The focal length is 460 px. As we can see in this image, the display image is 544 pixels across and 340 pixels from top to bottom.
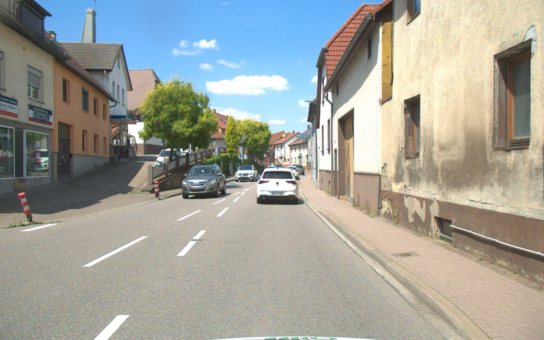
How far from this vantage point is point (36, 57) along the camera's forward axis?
2254 cm

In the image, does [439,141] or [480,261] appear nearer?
[480,261]

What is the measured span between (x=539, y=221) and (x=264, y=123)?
7268 cm

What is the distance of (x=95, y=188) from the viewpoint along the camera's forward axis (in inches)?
998

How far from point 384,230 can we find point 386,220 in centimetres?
157

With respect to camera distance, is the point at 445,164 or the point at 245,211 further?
the point at 245,211

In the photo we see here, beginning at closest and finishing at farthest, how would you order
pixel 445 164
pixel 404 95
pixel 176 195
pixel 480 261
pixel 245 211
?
pixel 480 261, pixel 445 164, pixel 404 95, pixel 245 211, pixel 176 195

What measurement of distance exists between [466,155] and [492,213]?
1109mm

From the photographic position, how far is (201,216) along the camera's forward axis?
14399 mm

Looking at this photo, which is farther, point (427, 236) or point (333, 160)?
point (333, 160)

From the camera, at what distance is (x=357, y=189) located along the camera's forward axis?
15885 millimetres

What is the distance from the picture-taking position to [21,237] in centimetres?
1052

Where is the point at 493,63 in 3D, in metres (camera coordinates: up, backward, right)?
(1.37, -6.32, 3.00)

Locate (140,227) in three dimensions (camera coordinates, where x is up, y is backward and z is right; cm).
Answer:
(-146, -1154, -341)

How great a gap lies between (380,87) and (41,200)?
1472 centimetres

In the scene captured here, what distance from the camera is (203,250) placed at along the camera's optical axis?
842 centimetres

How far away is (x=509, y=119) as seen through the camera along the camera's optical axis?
619 cm

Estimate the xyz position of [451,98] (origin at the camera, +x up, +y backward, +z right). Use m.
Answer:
(1.10, -7.70, 2.94)

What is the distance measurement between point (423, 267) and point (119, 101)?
42441mm

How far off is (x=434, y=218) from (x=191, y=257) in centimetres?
443

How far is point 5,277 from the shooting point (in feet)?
21.0

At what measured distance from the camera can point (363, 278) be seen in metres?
6.38

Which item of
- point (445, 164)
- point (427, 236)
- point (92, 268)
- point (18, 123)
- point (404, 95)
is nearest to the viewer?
point (92, 268)
